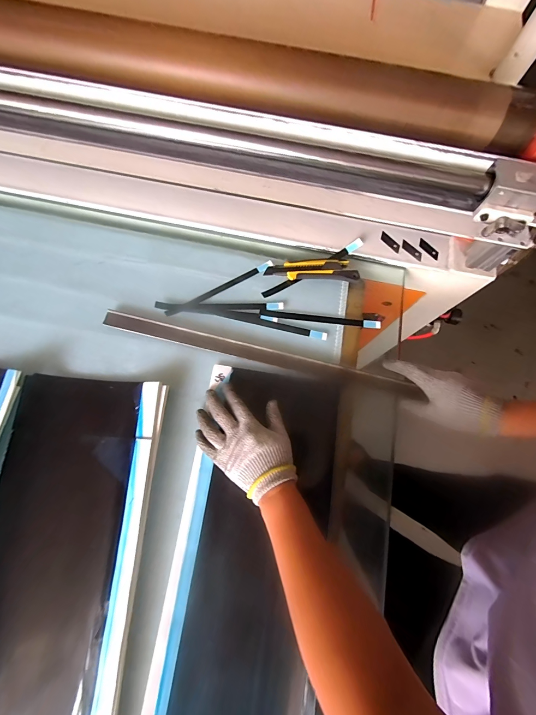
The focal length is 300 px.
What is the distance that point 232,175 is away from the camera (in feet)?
1.43

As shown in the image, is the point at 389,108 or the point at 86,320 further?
the point at 86,320

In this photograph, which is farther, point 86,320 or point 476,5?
point 476,5

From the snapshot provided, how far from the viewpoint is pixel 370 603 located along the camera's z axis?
291 millimetres

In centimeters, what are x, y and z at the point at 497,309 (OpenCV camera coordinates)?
(105.8, -22.3, 140.3)

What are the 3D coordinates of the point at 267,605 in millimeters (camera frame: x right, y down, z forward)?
(0, 308, 377)

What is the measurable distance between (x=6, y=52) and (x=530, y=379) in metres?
1.81

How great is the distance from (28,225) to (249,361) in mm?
462

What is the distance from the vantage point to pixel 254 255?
55.3 cm

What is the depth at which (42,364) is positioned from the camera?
0.47 metres

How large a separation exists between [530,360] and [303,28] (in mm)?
1465

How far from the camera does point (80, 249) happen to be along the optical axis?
0.52m

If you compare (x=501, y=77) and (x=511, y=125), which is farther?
(x=501, y=77)

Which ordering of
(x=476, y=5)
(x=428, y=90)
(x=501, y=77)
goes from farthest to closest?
(x=476, y=5) > (x=501, y=77) > (x=428, y=90)

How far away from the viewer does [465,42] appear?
63.5cm

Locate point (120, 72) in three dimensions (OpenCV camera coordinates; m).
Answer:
(-0.200, -0.387, 0.413)

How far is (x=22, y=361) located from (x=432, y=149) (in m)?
0.66

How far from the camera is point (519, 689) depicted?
7.81 inches

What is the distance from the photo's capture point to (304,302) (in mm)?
531

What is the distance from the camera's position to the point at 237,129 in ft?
1.30

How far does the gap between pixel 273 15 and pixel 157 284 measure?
72.8cm

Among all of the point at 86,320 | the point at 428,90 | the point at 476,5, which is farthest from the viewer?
the point at 476,5

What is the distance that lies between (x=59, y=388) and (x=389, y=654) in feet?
1.62
